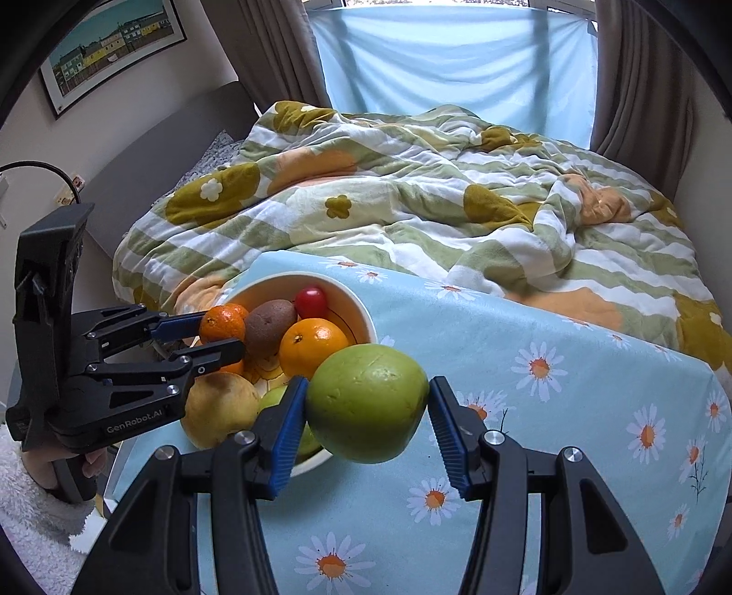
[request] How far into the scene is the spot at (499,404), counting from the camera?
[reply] 20.3 cm
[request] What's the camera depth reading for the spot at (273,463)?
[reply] 7.0 cm
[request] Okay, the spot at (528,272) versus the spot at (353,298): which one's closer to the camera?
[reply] The spot at (353,298)
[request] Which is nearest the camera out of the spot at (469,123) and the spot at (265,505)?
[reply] The spot at (265,505)
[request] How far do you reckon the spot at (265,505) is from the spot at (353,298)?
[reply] 20.2 cm
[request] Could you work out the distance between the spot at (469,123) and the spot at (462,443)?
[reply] 108.4 cm
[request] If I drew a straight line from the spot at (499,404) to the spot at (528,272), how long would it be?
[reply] 31.1 cm
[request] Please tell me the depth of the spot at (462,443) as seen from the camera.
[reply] 7.5 cm
